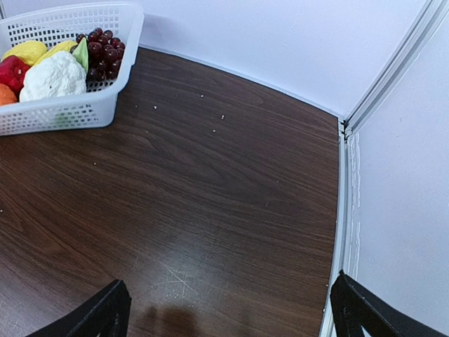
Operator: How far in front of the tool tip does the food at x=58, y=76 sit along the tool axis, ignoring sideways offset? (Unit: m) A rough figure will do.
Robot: ~0.25 m
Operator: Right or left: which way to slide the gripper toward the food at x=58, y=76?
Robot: left
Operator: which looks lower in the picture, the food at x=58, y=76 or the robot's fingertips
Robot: the robot's fingertips
